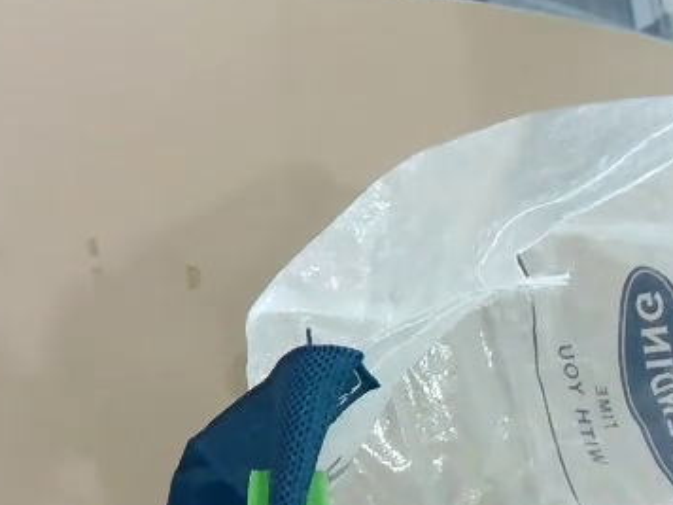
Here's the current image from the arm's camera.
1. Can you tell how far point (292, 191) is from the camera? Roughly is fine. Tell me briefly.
40 cm or so.
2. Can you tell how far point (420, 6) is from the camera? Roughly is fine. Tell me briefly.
43 cm or so.
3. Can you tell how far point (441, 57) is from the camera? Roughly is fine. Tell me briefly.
43 cm or so.
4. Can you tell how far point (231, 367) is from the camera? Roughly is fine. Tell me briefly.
38 cm or so.
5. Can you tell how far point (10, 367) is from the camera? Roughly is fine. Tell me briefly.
34 cm or so.
